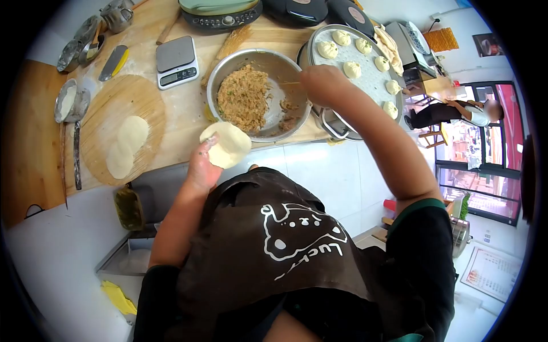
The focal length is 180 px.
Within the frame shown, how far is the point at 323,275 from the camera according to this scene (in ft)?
0.45

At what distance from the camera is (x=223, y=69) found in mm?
389

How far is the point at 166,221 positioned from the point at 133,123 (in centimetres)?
32.5

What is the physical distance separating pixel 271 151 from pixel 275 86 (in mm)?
876

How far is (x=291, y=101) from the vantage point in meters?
0.48

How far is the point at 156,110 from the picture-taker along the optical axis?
0.41m

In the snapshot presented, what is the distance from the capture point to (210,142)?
1.165ft

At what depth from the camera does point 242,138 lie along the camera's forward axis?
0.38m

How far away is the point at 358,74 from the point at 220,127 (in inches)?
18.07

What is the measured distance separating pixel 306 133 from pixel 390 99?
422mm

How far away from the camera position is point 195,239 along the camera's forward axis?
0.21 m

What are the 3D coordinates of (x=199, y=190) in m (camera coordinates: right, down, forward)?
(-0.140, 0.024, 0.350)

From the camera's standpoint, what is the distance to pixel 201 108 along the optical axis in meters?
0.46

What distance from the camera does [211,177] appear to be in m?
0.38

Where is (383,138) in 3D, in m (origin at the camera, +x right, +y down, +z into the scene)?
(0.176, -0.061, 0.215)

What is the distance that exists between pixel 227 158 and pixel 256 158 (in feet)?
3.12

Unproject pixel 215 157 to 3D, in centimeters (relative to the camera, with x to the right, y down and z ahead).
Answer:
(-11.7, -5.0, 38.9)
